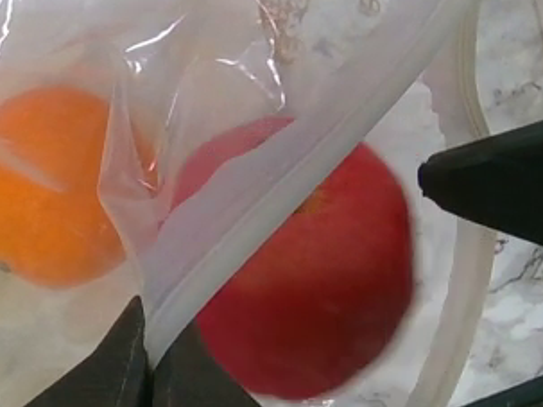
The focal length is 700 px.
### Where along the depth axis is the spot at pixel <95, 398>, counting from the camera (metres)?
That's 0.087 metres.

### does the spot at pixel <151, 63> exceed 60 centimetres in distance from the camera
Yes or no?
no

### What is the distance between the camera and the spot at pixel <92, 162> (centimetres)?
Depth: 24.6 centimetres.

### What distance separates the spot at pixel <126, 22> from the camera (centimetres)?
Maybe 29.8 centimetres.

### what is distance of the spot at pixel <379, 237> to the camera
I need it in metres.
0.184 metres.

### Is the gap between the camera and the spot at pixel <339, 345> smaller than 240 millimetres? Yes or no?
yes

